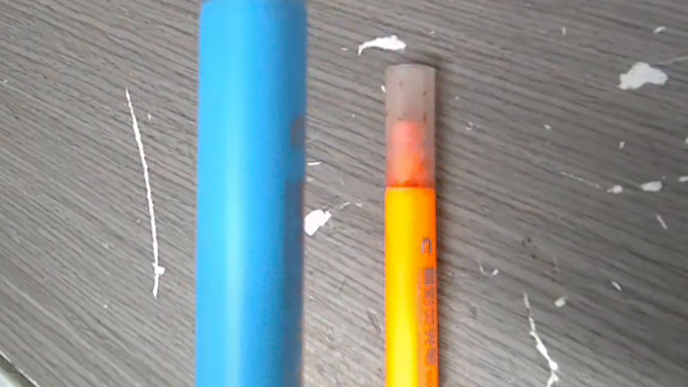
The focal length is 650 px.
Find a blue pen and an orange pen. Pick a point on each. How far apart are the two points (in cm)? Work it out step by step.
Blue pen: at (250, 207), depth: about 8.0 cm
Orange pen: at (411, 337), depth: about 19.1 cm
Gap across the image: about 6.7 cm
Depth gap = 19.1 - 8.0 = 11.1 cm
Distance = sqrt(gap across the image^2 + depth gap^2) = sqrt(6.7^2 + 11.1^2) = 13.0 cm
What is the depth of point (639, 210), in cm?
17.7
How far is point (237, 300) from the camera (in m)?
0.08
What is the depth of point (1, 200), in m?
0.30
